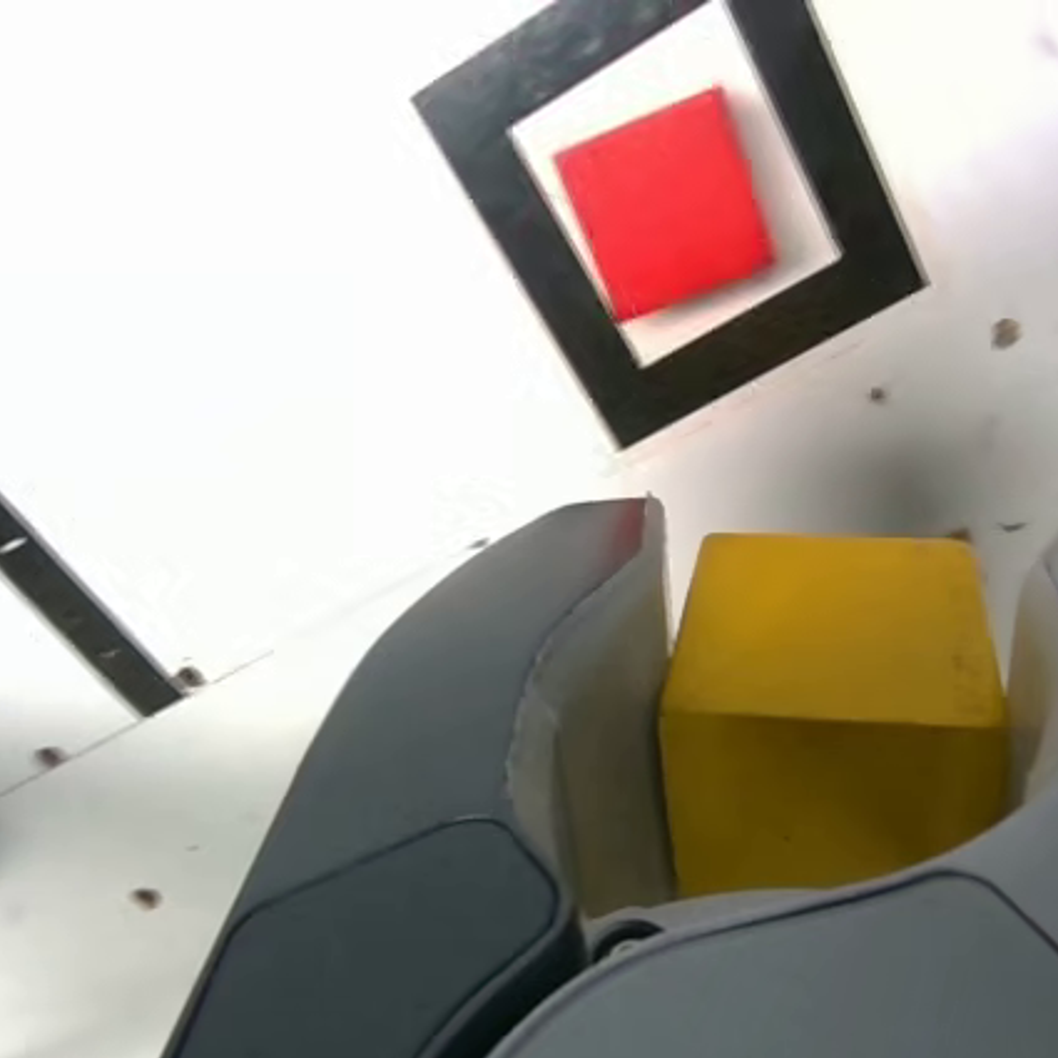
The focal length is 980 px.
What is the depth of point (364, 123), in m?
0.246
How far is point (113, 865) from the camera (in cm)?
35.6
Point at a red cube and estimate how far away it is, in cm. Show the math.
Pixel: (658, 187)
Edge pixels: (636, 120), (702, 292)
Size in the image = √((702 - 636)² + (292 - 120)²) = 184 px
Real size ≈ 3.9 cm
Distance = focal length · real size / size in the image = 980 · 3.9 / 184 = 20.8 cm
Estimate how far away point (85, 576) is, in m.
0.303
